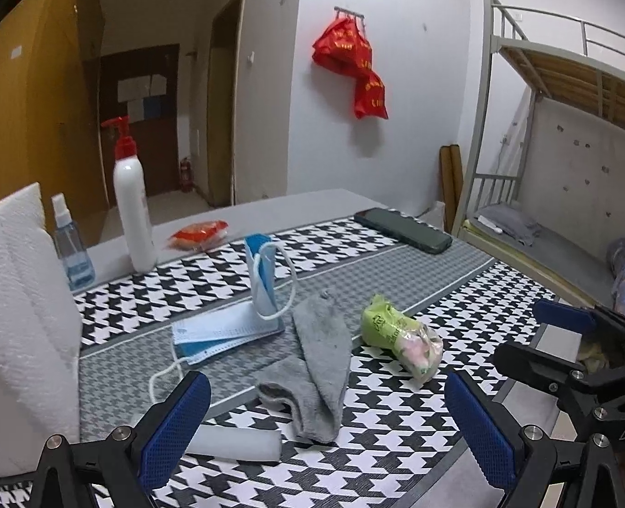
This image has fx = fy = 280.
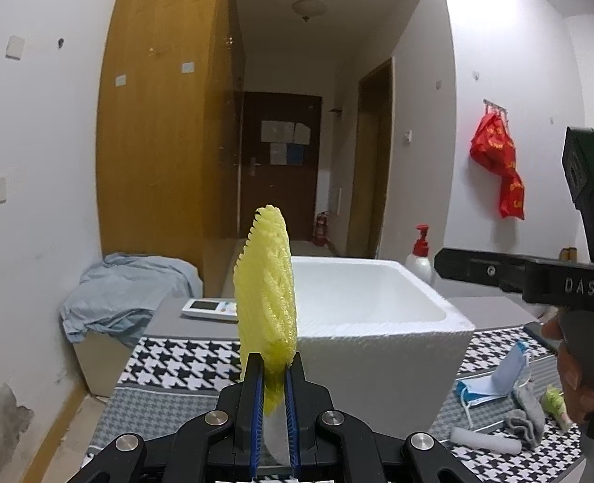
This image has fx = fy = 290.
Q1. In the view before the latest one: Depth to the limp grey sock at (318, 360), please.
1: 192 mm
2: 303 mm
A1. 1

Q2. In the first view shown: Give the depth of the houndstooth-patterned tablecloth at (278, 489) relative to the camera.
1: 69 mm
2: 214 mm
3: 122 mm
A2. 3

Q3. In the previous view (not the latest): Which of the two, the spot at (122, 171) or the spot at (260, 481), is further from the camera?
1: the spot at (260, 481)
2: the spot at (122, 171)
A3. 2

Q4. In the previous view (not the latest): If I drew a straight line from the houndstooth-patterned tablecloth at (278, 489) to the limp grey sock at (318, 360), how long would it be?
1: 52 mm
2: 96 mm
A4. 2

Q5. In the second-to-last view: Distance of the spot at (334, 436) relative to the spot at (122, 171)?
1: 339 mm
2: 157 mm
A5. 1

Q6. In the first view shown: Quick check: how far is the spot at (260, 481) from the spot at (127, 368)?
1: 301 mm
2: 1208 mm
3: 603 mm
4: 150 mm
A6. 4

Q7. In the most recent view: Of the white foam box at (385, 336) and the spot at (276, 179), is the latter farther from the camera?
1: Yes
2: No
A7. 1

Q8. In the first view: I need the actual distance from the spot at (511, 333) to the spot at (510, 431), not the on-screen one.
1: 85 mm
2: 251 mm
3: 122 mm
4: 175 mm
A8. 2

